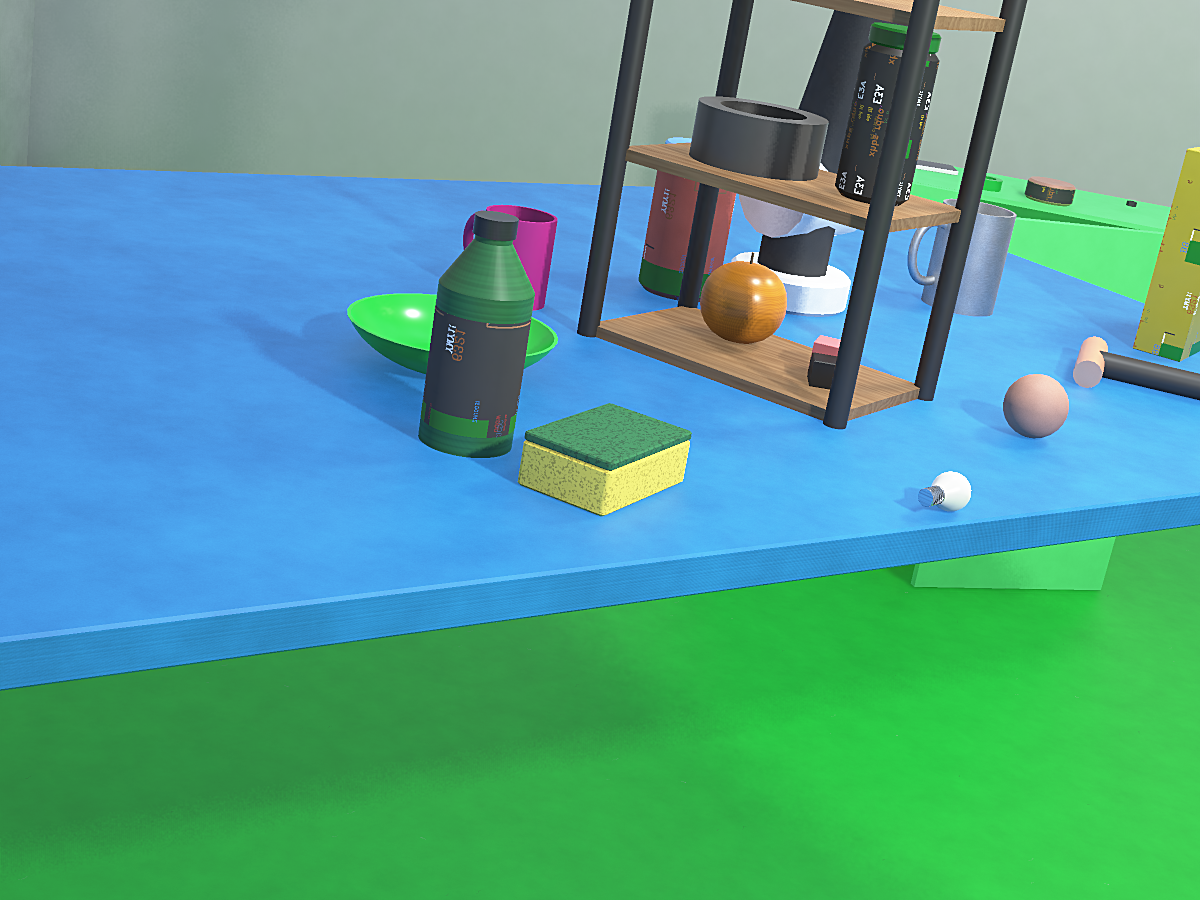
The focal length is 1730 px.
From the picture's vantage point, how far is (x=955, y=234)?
4.800 ft

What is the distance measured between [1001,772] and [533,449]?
1.53 m

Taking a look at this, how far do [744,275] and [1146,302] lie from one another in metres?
0.54

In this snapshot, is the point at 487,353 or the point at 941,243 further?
the point at 941,243

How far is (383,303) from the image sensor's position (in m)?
1.42

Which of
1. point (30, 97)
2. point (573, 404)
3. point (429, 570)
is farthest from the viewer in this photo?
point (30, 97)

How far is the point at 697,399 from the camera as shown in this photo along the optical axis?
4.611ft

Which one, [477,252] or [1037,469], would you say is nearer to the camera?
[477,252]

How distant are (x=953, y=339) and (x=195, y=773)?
3.490 feet

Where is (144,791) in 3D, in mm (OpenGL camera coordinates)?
(-545, -408, -2066)

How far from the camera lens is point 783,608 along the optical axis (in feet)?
9.47

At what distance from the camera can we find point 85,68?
4.89 meters

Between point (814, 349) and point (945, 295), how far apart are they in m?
0.12

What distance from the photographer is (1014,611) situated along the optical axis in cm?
303.7

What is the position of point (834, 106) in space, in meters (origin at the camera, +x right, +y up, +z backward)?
(0.227, 0.332, -1.669)

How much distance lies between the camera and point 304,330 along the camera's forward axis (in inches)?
55.54

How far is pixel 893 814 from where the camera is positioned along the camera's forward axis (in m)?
2.30
